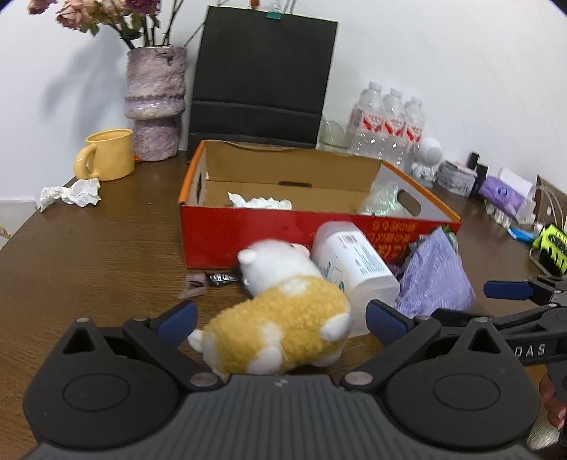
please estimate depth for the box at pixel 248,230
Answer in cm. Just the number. 23.3
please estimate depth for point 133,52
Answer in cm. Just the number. 34.7
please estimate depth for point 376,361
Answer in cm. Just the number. 6.8
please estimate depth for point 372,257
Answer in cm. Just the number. 20.0
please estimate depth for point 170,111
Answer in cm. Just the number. 43.8
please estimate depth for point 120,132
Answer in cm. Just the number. 41.9
